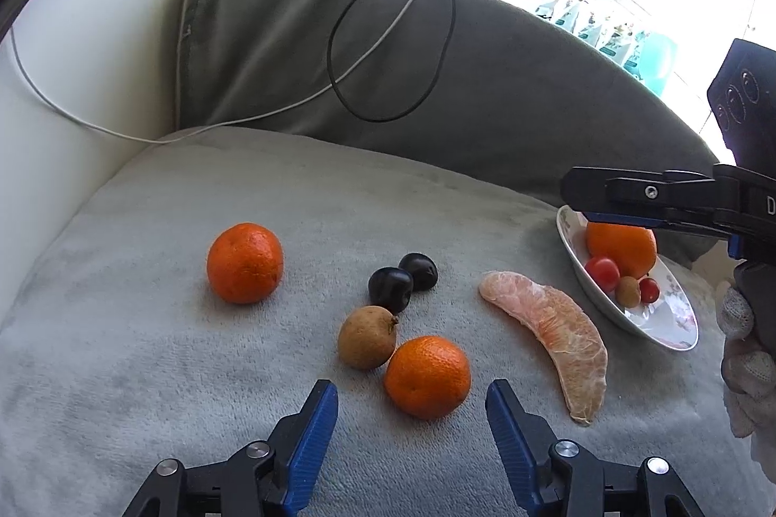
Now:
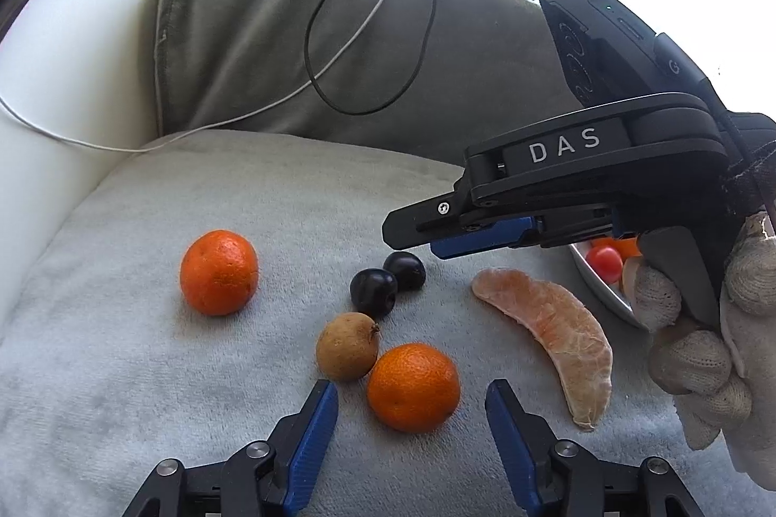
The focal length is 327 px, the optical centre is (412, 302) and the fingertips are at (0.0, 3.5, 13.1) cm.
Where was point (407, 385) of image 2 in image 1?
[424, 371]
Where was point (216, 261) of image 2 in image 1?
[246, 251]
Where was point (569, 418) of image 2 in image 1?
[567, 413]
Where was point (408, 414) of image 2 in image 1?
[423, 399]
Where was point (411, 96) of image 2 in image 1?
[426, 106]
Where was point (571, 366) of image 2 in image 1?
[570, 365]
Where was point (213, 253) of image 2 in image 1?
[243, 244]
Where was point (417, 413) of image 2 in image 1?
[432, 398]
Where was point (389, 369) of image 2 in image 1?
[409, 356]
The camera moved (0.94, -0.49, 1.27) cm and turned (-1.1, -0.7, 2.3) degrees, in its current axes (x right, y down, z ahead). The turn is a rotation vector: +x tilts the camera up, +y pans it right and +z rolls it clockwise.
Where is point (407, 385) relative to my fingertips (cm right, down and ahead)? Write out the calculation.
Same point in image 1: (424, 371)
Lens distortion: small
Without the rotation = (424, 371) rotated by (1.1, 0.7, -2.3) degrees = (431, 364)
Shift in x = 431 − 407 = 24 px
Pixels from centre = 431 − 412 = 19 px
Depth = (focal length × move right − pixels from centre × move ahead) ÷ shift = (327 × 0.94 − 19 × 1.27) ÷ 24 = (307.38 − 24.13) ÷ 24 = 283.25 ÷ 24 = 11.8 cm
Right of the camera = (x − centre x) × depth ÷ focal length = (407 − 412) × 11.8 ÷ 327 = -0.2 cm
Down from the camera = (y − centre y) × depth ÷ focal length = (385 − 302) × 11.8 ÷ 327 = 3.0 cm
From the fingertips = (right, down, depth) − fingertips = (-0.2, 3.0, 11.8) − (0.0, 3.5, 13.1) = (-0.2, -0.5, -1.3) cm
Between the fingers? yes
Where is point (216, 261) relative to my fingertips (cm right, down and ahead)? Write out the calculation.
Same point in image 1: (246, 251)
Lens distortion: too large to triangulate
Estimated depth ≈ 12.1 cm
Right of the camera ≈ -8.4 cm
Down from the camera ≈ -1.8 cm
From the fingertips = (right, down, depth) − fingertips = (-8.4, -1.8, 12.1) − (0.0, 3.5, 13.1) = (-8.4, -5.3, -1.0) cm
Between the fingers? no
